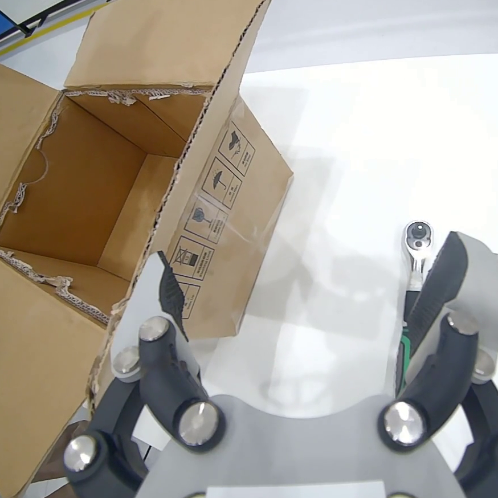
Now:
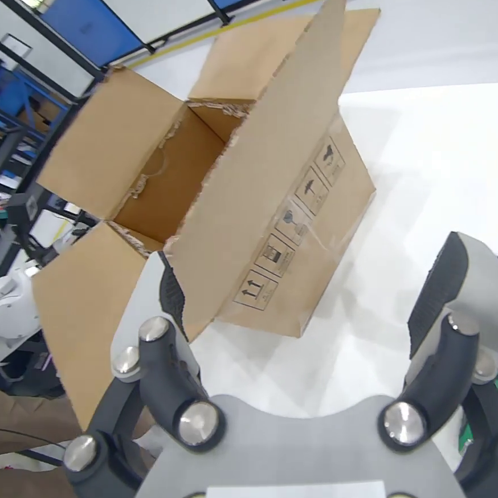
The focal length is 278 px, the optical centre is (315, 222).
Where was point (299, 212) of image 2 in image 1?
[211, 208]
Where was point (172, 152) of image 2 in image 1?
[52, 154]
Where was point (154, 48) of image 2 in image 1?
[29, 29]
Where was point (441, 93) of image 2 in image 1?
[348, 70]
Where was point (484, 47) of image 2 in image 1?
[388, 23]
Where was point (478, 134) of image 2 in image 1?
[385, 110]
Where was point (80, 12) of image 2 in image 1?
out of view
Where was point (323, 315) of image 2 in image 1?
[256, 310]
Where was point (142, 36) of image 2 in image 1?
[14, 16]
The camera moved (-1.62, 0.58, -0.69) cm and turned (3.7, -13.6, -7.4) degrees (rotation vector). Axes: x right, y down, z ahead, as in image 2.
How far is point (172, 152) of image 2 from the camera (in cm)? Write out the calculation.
In image 1: (52, 154)
Lens distortion: too large to triangulate
Estimated depth ≈ 42.4 cm
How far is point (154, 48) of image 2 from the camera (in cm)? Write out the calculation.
In image 1: (29, 29)
Lens distortion: too large to triangulate
Estimated depth ≈ 322.5 cm
